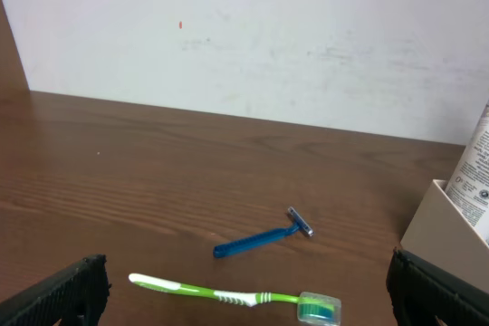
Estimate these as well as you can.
Which is horizontally closer to the image's left edge, the green toothbrush near [319, 307] or the blue razor near [243, 244]?
a) the blue razor
b) the green toothbrush
=> a)
Moving the green toothbrush near [319, 307] away from the photo's centre by pushing: which side is the pusher on, left or right?
a) left
b) right
=> a)
Starting your eye at the white tube near [488, 186] in the image and moving it to the blue razor near [243, 244], does your gaze move right or left?
a) left
b) right
=> a)
Which image direction, right or left, takes a centred tool toward the white tube near [488, 186]?
a) right
b) left
=> a)
